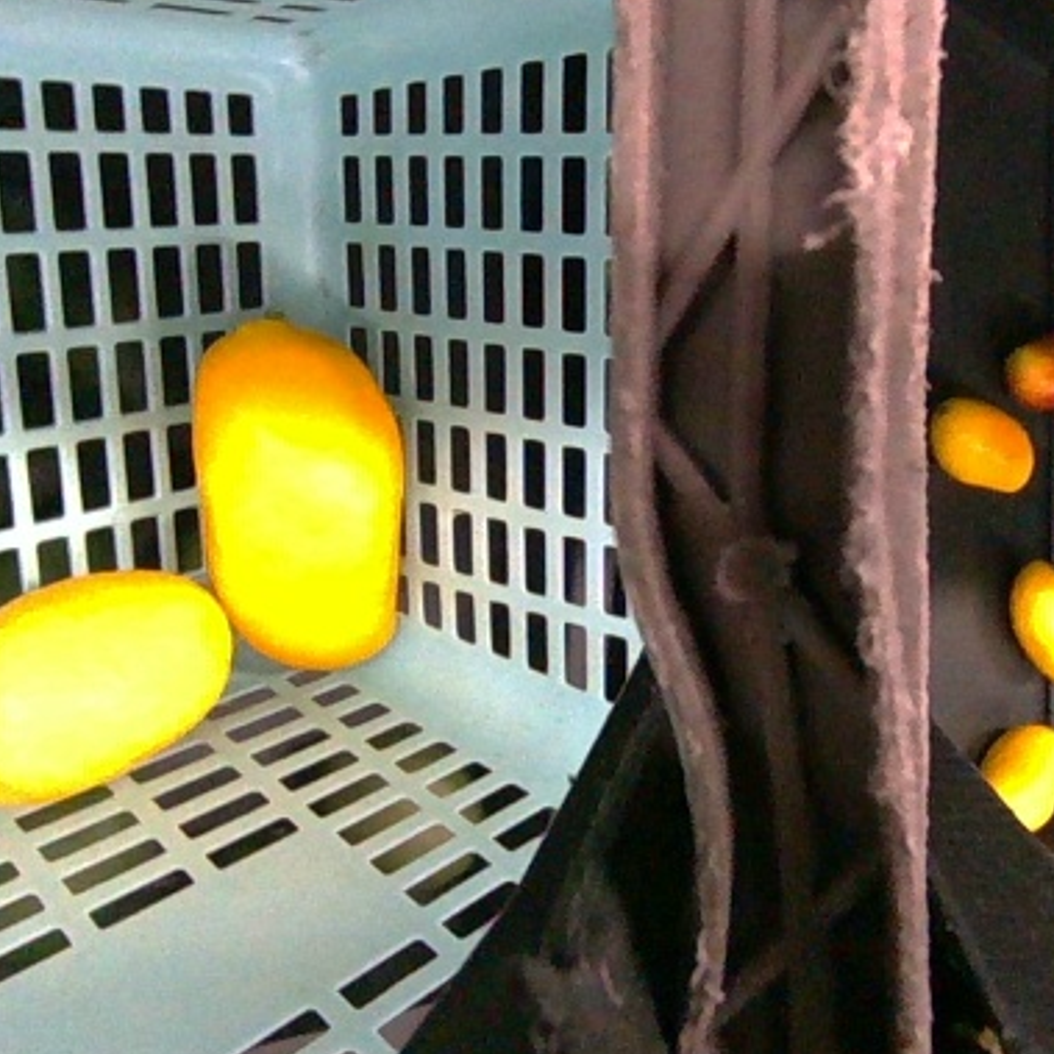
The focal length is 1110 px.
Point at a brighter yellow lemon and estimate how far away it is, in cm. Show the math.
Location: (65, 688)
Edges: (22, 595), (113, 777)
Span in pixels = √((113 - 22)² + (777 - 595)²) = 203 px
Physical span ≈ 5.3 cm
Depth = focal length × physical span / span in pixels = 1110 × 5.3 / 203 = 29.0 cm
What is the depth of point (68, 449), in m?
0.311
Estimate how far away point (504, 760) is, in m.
0.312
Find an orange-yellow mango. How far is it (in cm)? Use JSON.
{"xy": [298, 485], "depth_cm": 30.4}
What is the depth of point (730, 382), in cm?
7.3
